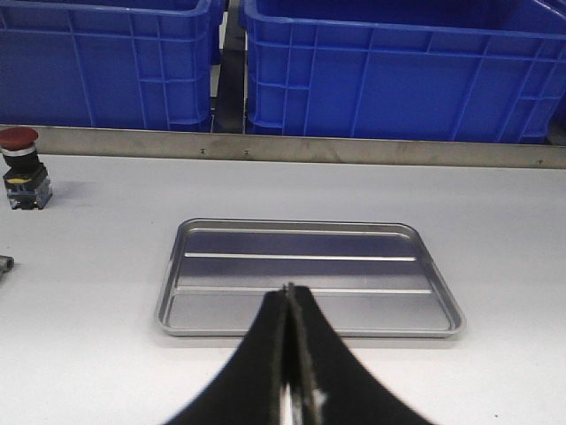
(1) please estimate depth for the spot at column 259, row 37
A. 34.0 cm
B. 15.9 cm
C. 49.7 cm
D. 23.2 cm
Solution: C
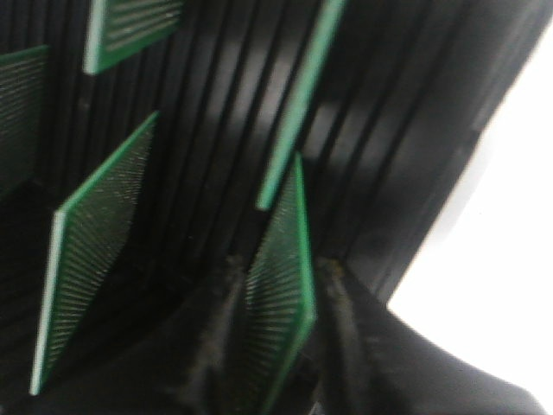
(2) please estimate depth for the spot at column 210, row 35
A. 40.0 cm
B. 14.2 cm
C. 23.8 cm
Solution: B
